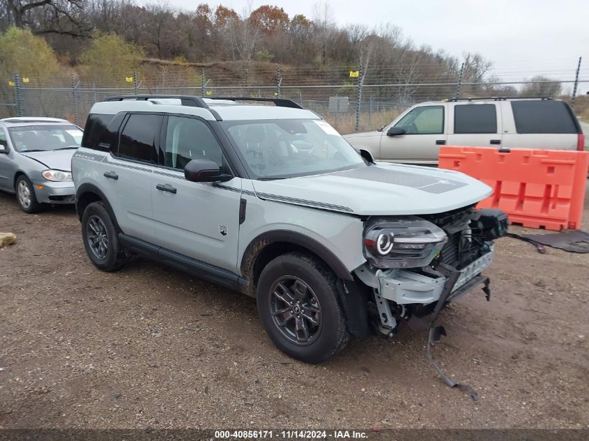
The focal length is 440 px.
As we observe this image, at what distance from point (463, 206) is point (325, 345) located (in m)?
1.37

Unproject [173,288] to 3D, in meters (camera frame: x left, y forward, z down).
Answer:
(1.30, 4.81, 0.74)

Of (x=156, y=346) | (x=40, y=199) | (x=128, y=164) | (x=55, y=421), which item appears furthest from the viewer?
(x=40, y=199)

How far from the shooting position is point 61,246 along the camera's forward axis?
617 cm

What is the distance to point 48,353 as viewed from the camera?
11.5 ft

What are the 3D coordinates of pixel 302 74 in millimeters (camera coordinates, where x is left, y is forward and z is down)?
(-490, 26062, -8536)

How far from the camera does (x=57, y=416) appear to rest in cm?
279

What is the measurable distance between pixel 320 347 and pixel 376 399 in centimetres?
51

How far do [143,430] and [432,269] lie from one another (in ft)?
6.87

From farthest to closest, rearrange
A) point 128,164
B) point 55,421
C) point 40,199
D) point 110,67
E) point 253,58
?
1. point 253,58
2. point 110,67
3. point 40,199
4. point 128,164
5. point 55,421

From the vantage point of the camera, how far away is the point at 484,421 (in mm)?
2748

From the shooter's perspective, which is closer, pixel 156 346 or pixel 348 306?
pixel 348 306

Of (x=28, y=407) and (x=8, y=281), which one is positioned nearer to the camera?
(x=28, y=407)

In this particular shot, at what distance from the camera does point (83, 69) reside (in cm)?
3175

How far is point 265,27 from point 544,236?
59.0 meters

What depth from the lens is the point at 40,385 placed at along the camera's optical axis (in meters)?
3.09

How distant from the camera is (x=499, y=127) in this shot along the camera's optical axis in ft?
26.5

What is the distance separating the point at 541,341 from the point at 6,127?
370 inches

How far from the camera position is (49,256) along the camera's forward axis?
19.0 ft

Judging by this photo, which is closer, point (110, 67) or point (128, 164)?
point (128, 164)

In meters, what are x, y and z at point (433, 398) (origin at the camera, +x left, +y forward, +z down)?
(-0.93, 2.97, 1.19)

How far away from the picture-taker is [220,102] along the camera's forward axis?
463 centimetres

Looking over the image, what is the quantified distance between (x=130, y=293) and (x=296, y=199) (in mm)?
2474
